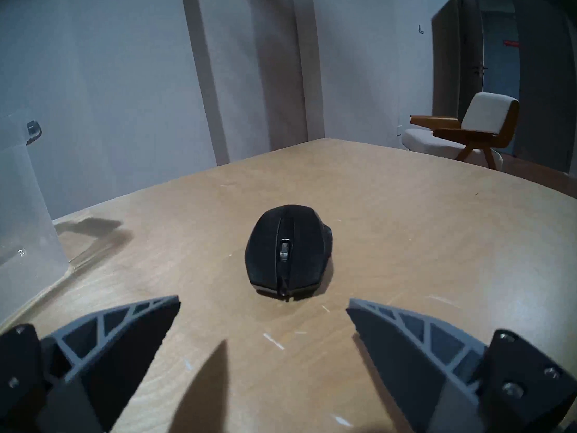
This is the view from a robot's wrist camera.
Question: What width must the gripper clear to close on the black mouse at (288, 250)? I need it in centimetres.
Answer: 6 cm

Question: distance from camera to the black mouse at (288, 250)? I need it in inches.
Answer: 7 in

